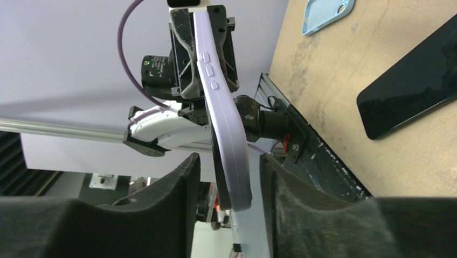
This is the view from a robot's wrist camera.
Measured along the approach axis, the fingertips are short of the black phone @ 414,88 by 10.5cm.
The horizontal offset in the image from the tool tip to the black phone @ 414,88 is 19.1cm to the right.
